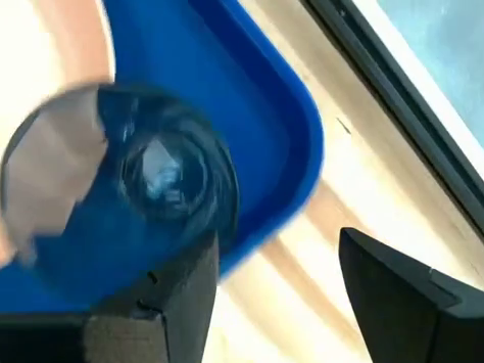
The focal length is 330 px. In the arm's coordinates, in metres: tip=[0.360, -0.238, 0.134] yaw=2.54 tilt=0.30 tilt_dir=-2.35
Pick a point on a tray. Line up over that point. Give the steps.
Tray: pixel (194, 49)
Where the gripper would land: (257, 200)
Offset right in the picture ~ -0.044 m
Offset up in the picture ~ 0.102 m
Picture right, in the arm's axes = (cos(yaw), sin(yaw)) = (cos(2.54), sin(2.54)) = (-0.824, 0.566)
Picture up, in the arm's axes = (-sin(yaw), cos(yaw)) = (-0.566, -0.824)
Move = offset right * picture right + offset up * picture up = -0.044 * (-0.824, 0.566) + 0.102 * (-0.566, -0.824) = (-0.021, -0.109) m
New position = tip + move = (0.360, -0.238) + (-0.021, -0.109) = (0.339, -0.347) m
Length of the move = sqrt((-0.021)**2 + (-0.109)**2) = 0.111 m
Lined up already (within 0.02 m)? 0.111 >= 0.02, so no
